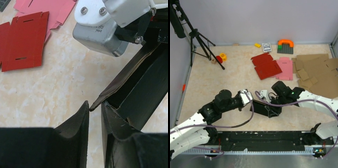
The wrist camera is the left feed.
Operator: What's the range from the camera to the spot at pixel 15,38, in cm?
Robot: 43.8 cm
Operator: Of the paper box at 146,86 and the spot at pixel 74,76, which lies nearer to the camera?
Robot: the paper box at 146,86
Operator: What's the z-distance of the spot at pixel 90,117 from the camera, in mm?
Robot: 314 mm
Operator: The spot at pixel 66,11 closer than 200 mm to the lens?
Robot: no
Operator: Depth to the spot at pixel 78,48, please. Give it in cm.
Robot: 37.6 cm
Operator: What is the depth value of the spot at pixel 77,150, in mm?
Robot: 62 mm
